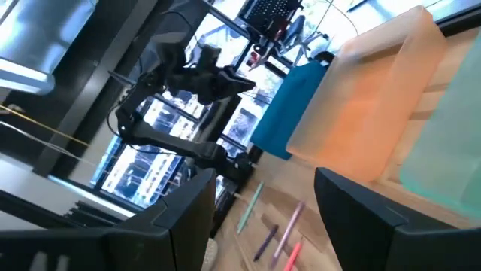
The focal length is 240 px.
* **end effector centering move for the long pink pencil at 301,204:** Right by 3.7 inches; down by 8.7 inches.
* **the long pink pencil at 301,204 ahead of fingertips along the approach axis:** 11.2 inches.
